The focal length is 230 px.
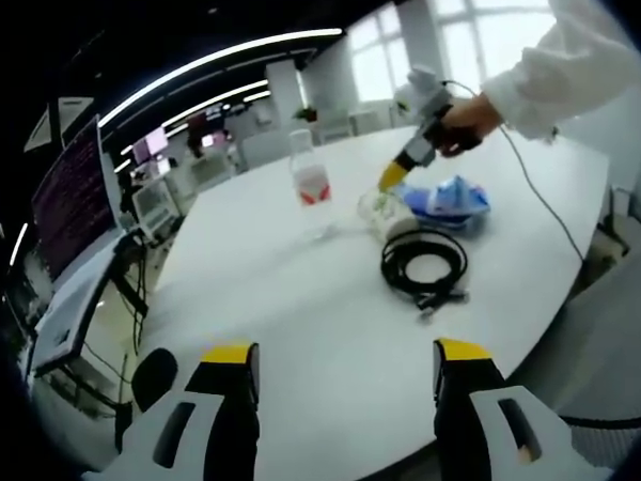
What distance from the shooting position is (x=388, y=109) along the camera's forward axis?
2.947 m

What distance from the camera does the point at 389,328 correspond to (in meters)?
0.211

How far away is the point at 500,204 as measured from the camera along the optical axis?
12.99 inches

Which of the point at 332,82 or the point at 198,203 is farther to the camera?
the point at 332,82

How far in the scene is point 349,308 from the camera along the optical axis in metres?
0.248

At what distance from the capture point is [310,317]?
0.825ft

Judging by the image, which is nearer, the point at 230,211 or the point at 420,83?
the point at 420,83

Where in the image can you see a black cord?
[542, 199]

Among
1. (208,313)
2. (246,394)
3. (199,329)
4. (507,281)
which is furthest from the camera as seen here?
(208,313)

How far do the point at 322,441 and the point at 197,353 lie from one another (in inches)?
7.72

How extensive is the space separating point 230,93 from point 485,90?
19.569 ft

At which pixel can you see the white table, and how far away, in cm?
[295,338], 23.2 cm

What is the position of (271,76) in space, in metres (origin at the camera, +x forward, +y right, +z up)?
(4.464, -1.294, 4.050)

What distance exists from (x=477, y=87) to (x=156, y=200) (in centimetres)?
399.5

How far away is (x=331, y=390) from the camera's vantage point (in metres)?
0.172

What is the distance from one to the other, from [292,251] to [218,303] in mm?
147

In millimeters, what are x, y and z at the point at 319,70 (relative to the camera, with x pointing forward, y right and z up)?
(4464, -114, 4214)

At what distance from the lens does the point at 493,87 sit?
0.190 meters

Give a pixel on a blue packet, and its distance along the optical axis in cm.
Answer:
(458, 203), 28.2 cm

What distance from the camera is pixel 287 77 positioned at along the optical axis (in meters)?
4.577

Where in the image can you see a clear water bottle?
(311, 187)

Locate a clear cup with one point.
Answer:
(387, 212)
